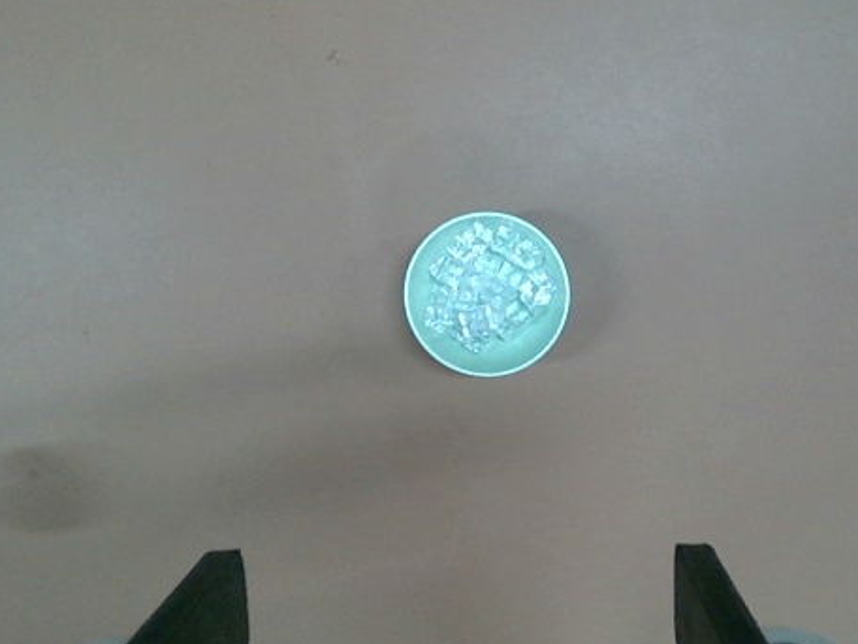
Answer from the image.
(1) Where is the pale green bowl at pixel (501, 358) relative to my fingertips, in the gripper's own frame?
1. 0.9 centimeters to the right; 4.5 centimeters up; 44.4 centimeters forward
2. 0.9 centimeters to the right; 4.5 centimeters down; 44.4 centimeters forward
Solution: 2.
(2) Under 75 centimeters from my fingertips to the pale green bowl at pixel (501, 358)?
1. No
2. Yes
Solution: 2.
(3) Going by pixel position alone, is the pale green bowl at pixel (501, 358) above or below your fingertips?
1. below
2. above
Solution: 2.
